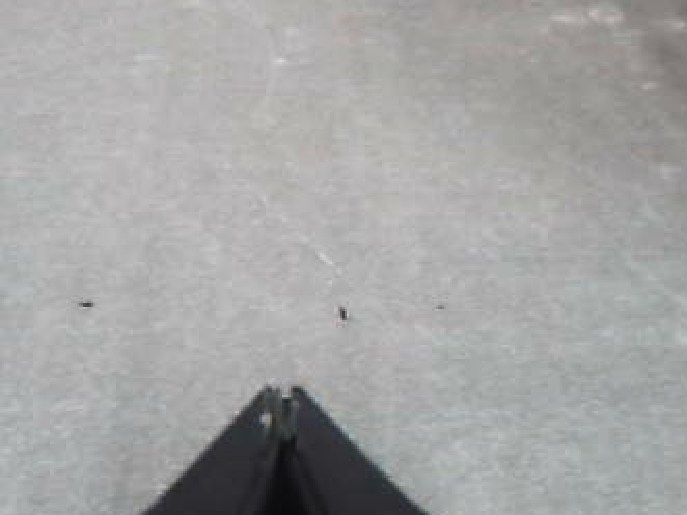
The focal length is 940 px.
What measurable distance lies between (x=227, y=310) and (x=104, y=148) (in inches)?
3.40

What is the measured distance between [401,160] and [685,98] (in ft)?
0.40

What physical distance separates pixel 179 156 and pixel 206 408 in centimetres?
10.6

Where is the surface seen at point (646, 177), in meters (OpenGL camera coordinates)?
(0.103, 0.027, -0.328)

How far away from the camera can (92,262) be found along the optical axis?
0.28 metres

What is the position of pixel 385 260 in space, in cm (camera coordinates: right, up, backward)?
(1.3, -0.1, -28.7)

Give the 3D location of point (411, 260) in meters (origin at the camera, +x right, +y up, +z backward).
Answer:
(0.021, -0.001, -0.288)

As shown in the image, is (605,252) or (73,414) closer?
(73,414)

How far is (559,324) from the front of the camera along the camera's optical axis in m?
0.27

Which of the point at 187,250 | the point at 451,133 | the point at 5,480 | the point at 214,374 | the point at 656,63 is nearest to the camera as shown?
the point at 5,480

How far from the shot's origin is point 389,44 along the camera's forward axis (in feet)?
1.25

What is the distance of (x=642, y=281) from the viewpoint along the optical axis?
28.9 centimetres

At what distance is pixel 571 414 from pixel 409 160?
11.1cm

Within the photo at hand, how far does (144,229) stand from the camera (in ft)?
0.94

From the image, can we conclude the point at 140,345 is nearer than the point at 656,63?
Yes

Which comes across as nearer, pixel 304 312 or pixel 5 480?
pixel 5 480

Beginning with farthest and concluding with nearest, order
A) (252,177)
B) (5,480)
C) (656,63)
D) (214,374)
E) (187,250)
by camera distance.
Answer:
(656,63) > (252,177) > (187,250) > (214,374) > (5,480)

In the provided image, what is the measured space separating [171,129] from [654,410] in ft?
0.59

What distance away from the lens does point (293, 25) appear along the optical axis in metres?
0.39

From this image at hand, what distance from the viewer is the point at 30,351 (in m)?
0.25

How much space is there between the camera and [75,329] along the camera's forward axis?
10.05 inches

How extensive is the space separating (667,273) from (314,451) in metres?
0.21

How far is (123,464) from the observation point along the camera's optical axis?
22.6 cm
